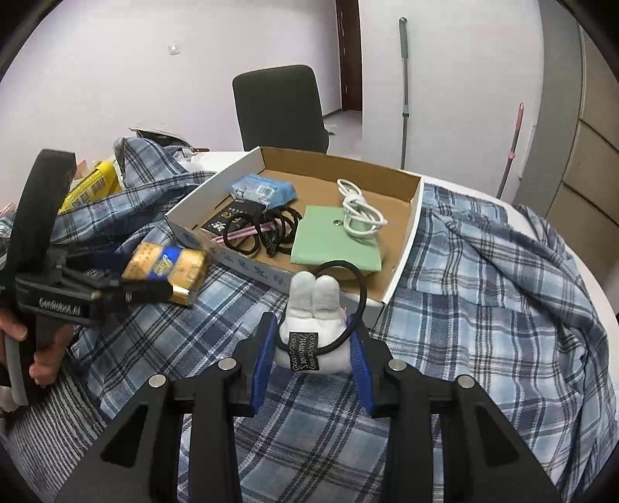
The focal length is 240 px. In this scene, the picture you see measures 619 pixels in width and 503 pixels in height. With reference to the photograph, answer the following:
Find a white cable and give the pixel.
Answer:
[360, 213]

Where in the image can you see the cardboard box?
(394, 266)

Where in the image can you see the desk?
(580,263)

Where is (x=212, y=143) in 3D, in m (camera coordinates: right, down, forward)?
(-0.832, -0.990, 1.764)

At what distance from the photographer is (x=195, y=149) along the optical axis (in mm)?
497

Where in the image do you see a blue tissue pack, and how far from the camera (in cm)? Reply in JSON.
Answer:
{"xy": [263, 190], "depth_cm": 26.9}

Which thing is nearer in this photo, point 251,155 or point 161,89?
point 251,155

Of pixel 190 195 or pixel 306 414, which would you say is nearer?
pixel 306 414

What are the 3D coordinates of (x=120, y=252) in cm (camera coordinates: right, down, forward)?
(-23.2, -0.8, 22.6)

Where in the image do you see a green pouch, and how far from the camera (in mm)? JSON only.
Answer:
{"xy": [333, 240], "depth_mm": 199}

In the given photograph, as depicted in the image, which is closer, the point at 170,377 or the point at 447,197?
the point at 170,377

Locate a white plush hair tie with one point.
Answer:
[310,329]

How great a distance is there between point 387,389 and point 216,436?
0.056m

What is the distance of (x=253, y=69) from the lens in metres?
1.729

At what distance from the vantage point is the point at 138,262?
20.1cm

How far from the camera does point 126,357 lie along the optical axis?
16.0 centimetres

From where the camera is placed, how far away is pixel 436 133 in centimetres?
98.7

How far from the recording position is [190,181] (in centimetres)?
29.4

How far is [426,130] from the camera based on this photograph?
1.009 m

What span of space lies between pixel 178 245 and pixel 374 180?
0.256m

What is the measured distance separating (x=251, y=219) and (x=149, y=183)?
181 millimetres

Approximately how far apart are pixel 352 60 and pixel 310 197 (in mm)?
4029

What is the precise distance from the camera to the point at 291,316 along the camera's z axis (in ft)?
0.382
